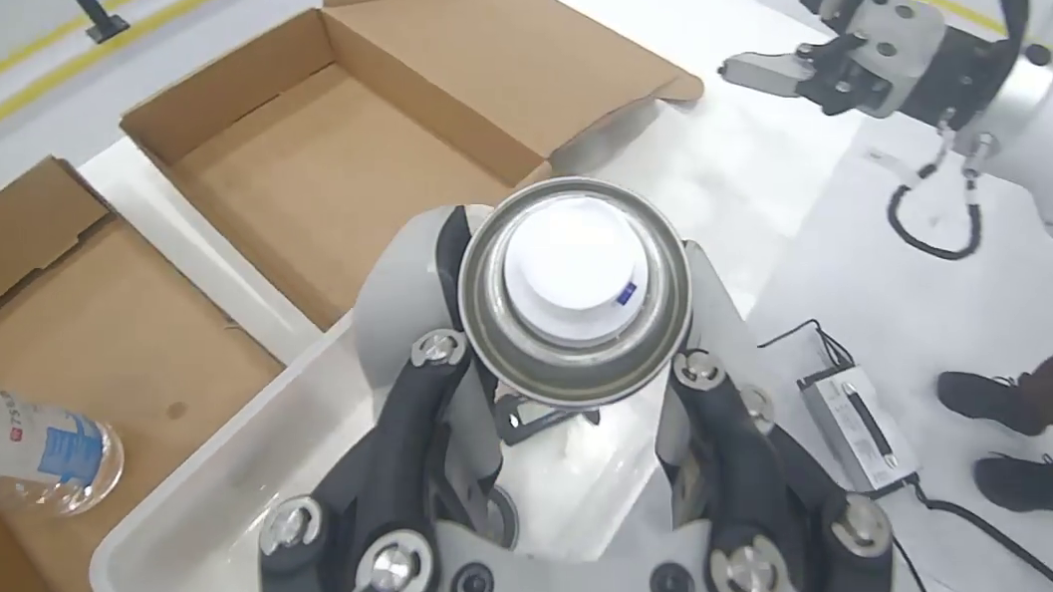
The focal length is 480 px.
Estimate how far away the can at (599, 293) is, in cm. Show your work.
Physical size ≈ 4.9 cm
Opposite edges: (458, 293), (690, 293)
Size in pixels = 690 - 458 = 232 px
Depth = focal length * physical size / size in pixels = 480 * 4.9 / 232 = 10.1 cm
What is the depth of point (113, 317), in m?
0.37
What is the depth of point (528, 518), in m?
0.33
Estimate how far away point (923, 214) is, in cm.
143.5
